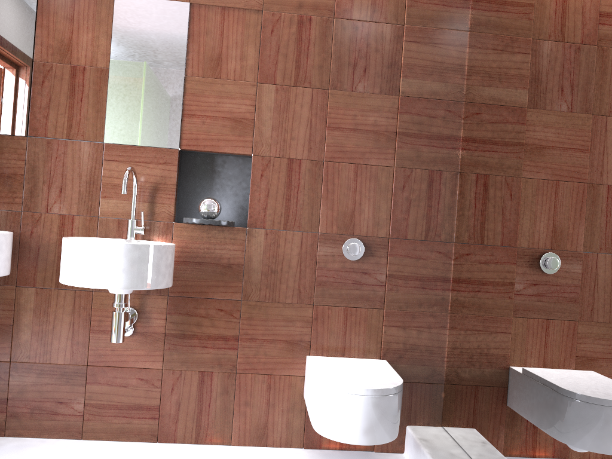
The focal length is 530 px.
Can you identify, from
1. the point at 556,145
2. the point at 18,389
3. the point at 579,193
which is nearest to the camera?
the point at 579,193

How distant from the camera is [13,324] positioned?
2.23 meters

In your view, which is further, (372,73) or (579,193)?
(372,73)

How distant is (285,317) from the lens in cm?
233

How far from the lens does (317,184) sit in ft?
7.68

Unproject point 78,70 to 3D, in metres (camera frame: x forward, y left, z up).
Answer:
(2.26, 0.97, 0.68)

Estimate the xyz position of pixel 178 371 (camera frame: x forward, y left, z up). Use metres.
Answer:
(2.29, 0.55, -0.61)

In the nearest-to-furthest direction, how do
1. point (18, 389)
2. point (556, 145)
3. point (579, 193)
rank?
point (579, 193) → point (556, 145) → point (18, 389)

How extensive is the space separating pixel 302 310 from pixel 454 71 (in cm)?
127

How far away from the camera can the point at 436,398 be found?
237 centimetres

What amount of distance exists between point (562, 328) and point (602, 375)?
0.21 m

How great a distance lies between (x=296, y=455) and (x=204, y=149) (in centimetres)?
137

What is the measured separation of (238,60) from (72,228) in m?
1.01

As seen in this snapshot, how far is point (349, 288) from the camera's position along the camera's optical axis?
7.70ft

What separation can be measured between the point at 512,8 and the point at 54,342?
2264 mm

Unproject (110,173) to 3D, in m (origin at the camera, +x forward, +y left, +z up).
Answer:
(2.27, 0.83, 0.24)

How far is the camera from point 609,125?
1.35 m

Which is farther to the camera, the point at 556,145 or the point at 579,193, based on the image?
the point at 556,145

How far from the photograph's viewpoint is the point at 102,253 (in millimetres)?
1862

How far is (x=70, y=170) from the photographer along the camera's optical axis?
2254mm

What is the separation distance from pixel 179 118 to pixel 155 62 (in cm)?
26

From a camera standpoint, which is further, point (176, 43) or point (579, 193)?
point (176, 43)

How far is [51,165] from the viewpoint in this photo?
2.25 meters
